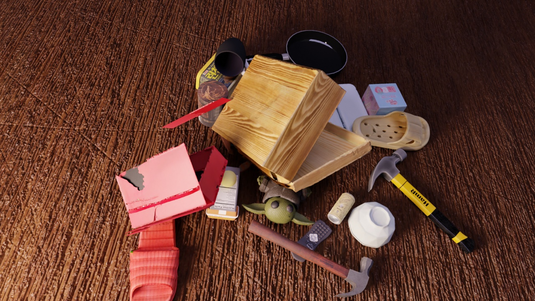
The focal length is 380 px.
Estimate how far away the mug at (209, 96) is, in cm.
105.5
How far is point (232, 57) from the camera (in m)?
1.046
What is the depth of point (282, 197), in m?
0.911
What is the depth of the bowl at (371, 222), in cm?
95.8
